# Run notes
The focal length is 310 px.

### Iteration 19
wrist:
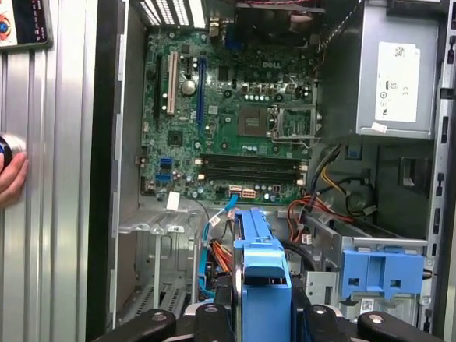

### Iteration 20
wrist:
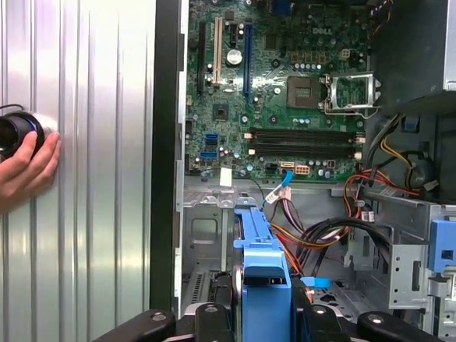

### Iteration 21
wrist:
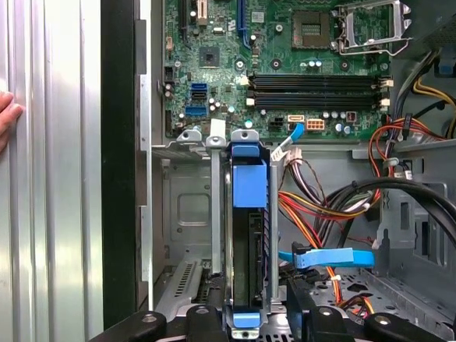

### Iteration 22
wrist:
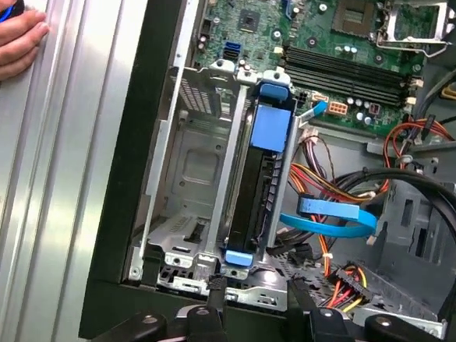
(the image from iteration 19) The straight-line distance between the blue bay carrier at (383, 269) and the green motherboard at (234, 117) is 0.27m.
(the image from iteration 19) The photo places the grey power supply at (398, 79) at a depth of 0.31m.
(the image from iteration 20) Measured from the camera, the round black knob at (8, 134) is 0.38m away.
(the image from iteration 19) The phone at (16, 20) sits 0.44m from the camera.
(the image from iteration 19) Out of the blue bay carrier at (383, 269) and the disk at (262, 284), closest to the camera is the disk.
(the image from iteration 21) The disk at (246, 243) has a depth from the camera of 0.19m.
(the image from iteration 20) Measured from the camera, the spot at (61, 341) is 0.44m away.
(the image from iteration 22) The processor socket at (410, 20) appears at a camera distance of 0.33m.
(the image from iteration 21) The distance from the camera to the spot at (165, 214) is 0.34m.
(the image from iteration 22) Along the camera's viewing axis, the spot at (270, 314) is 0.17m out.
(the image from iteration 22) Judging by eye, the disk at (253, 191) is 0.19m from the camera.
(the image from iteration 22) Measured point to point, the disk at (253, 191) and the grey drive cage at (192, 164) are 0.16m apart.
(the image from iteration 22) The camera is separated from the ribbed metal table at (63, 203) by 0.34m.
